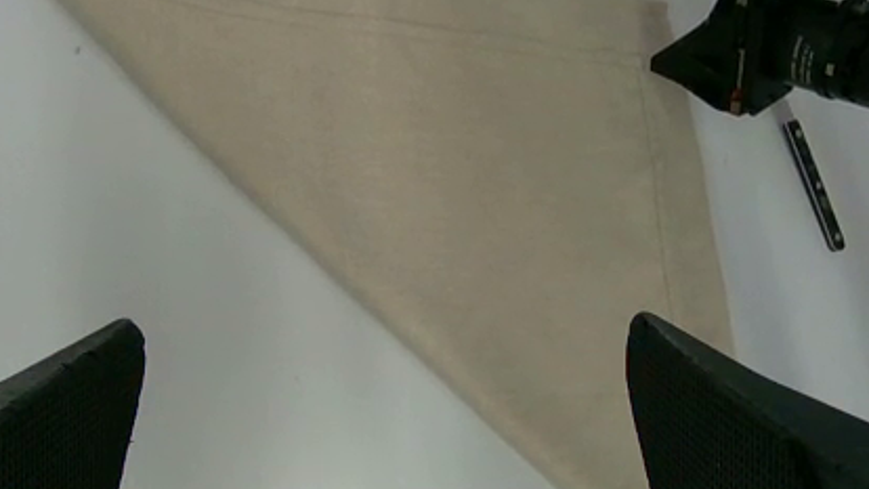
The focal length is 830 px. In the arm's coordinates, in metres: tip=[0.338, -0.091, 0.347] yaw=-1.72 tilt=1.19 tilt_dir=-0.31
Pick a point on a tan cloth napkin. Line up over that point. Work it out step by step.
Tan cloth napkin: at (469, 145)
Where the gripper would land: (149, 414)
Offset right in the image ≈ 0.201 m
Offset up in the image ≈ 0.184 m
Image right, in the arm's axes = (cos(yaw), sin(yaw)) = (cos(-1.72), sin(-1.72)) = (-0.149, -0.989)
Image up, in the arm's axes = (-sin(yaw), cos(yaw)) = (0.989, -0.149)
Move = offset right × image right + offset up × image up = 0.201 × (-0.149, -0.989) + 0.184 × (0.989, -0.149) = (0.152, -0.226) m
Target = tip + move = (0.338, -0.091) + (0.152, -0.226) = (0.490, -0.317) m
Distance to move = √(0.152² + (-0.226)²) = 0.272 m
Lined up already (within 0.02 m)? 0.272 ≥ 0.02, so no
